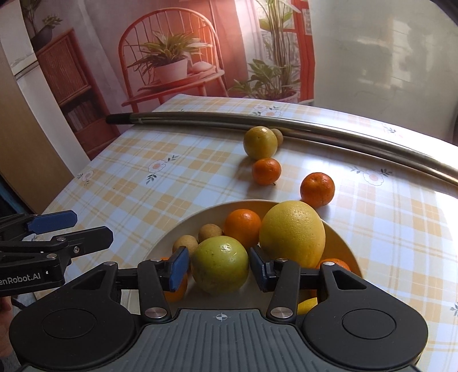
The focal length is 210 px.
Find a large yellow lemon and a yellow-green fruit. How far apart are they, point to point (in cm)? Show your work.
Large yellow lemon: pixel (291, 233), depth ≈ 14.7 cm
Yellow-green fruit: pixel (220, 266), depth ≈ 12.3 cm
Offset across the image ≈ 5.4 cm
Depth offset = 14.7 − 12.3 = 2.4 cm
Total distance = √(offset across the image² + depth offset²) = √(5.4² + 2.4²) = 5.9 cm
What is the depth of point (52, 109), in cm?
68.4
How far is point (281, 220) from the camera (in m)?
0.16
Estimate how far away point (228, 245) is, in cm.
13.1
